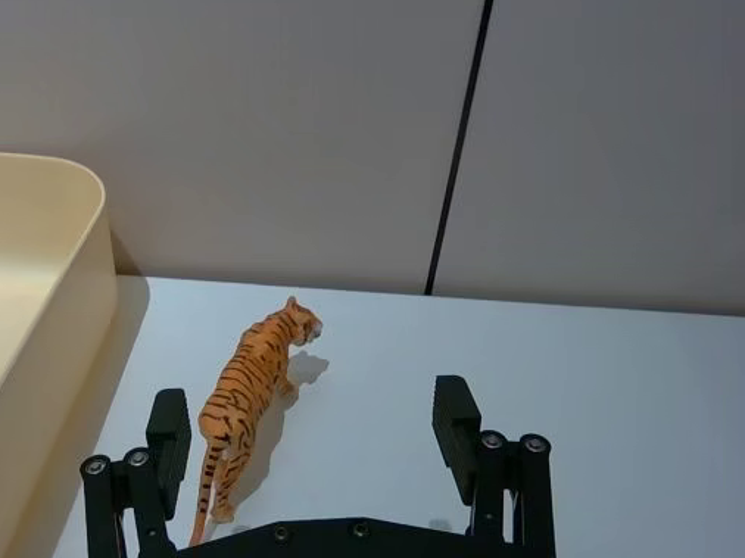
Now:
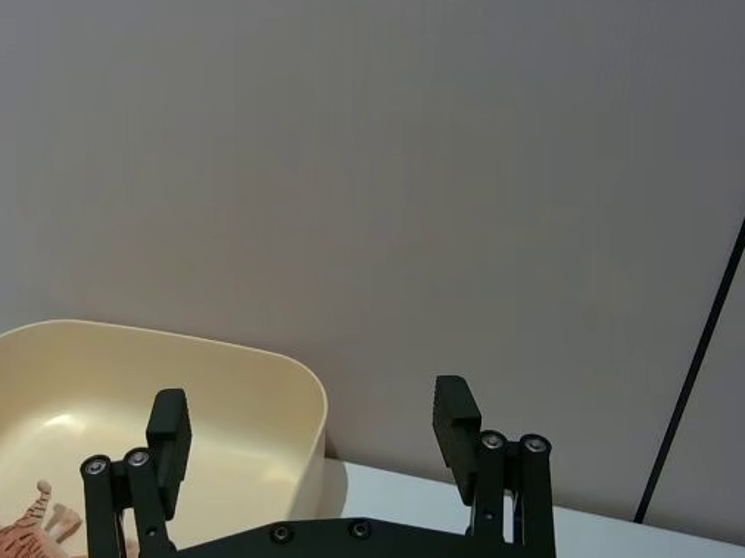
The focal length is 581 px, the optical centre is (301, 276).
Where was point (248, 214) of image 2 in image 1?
out of view
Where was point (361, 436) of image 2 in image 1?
[161, 247]
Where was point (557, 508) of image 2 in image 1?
[355, 293]
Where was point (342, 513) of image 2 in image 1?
[143, 321]
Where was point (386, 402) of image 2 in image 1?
[180, 204]
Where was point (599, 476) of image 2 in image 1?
[390, 254]
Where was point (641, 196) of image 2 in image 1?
out of view
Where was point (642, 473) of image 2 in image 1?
[426, 245]
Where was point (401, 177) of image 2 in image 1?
out of view
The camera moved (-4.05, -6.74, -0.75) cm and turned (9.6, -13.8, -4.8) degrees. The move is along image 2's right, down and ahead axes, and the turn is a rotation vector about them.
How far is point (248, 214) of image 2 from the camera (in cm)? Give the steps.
Same point in image 1: out of view, so can't triangulate
Estimated depth: about 33.7 cm
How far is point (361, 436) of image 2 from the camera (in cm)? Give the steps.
Same point in image 1: (161, 247)
Lens distortion: small
With the camera's turn undone = (161, 247) rotated by (-9.6, 13.8, 4.8) degrees = (302, 339)
Disparity in y = 339 - 436 = -97 px
Pixels from centre = 339 - 276 = 63 px
Depth = (focal length * move down - pixels from centre * move ahead) / disparity = (581 * (-6.74) - 63 * (-0.75)) / (-97) = (-3915.94 - (-47.25)) / (-97) = -3868.69 / (-97) = 39.9 cm
